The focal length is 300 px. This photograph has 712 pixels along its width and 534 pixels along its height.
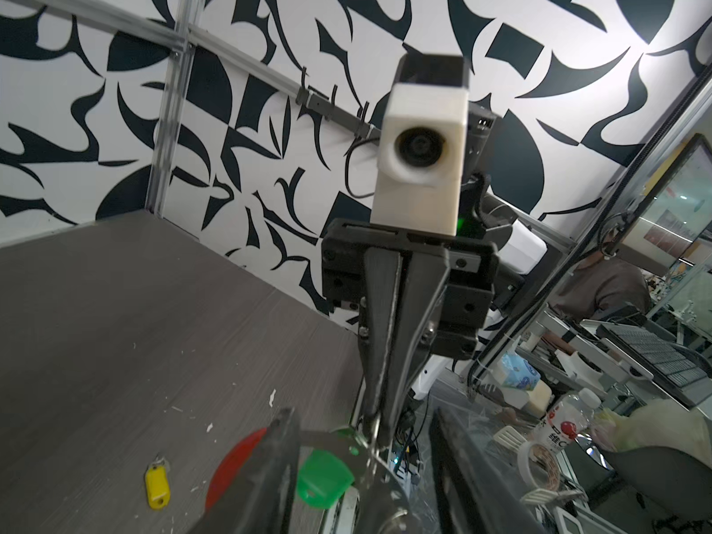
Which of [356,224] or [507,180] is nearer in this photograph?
[356,224]

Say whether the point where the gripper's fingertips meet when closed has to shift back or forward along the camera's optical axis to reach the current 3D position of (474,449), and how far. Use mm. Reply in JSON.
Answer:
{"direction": "back", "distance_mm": 20}

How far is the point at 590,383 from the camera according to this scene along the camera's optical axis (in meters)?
1.113

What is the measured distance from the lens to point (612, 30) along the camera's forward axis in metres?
0.535

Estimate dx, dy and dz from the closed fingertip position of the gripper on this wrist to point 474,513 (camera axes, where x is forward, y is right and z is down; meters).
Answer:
(-0.035, 0.022, -0.001)

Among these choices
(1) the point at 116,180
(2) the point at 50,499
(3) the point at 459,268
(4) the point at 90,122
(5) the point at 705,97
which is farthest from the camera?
(1) the point at 116,180

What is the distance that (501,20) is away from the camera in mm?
566

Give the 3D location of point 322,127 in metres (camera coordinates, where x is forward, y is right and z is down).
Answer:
(0.713, -0.080, -0.319)

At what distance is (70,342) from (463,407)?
0.801 metres

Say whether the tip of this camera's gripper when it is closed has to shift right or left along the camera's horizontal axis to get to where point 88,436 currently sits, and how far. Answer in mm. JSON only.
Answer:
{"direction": "left", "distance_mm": 348}

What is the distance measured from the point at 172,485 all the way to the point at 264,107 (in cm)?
71.2

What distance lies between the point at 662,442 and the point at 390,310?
1.448 meters

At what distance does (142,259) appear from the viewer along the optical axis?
2.247 feet

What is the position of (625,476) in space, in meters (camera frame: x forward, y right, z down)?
(1.097, 0.988, 0.720)

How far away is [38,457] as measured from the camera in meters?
0.369

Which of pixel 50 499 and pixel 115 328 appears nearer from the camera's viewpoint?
pixel 50 499

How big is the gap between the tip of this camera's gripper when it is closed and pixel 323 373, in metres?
0.592

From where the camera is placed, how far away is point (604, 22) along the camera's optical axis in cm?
53.3

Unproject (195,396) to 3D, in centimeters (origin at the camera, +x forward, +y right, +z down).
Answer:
(50.2, -26.2, 19.6)

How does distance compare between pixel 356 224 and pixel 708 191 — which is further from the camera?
pixel 708 191

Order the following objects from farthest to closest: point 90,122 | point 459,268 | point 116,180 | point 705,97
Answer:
point 116,180, point 90,122, point 705,97, point 459,268

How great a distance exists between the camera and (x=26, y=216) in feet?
1.978

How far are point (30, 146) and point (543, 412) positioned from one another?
51.52 inches

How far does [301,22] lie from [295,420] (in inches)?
30.99

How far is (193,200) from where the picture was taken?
33.89 inches

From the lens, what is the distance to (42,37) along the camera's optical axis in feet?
1.614

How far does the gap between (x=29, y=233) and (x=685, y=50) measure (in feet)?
4.318
